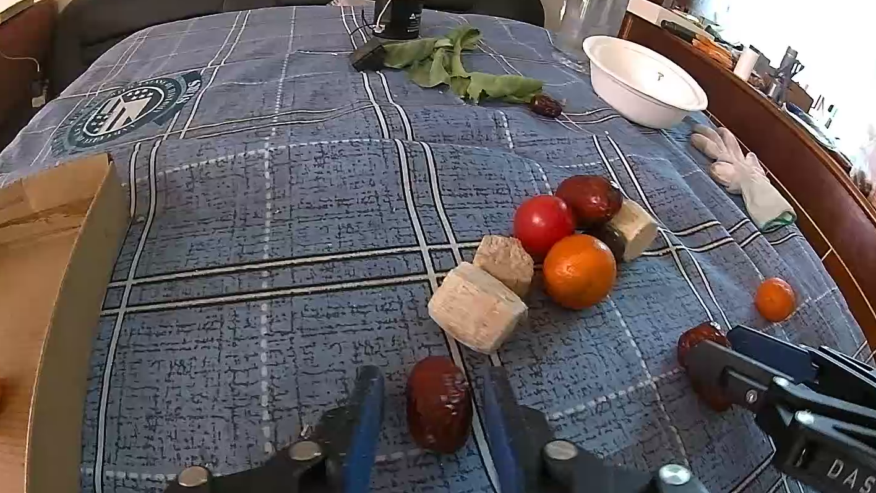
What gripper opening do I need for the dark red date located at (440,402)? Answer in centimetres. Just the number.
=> 2.0
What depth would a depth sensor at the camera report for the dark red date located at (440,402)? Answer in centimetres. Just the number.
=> 10.9
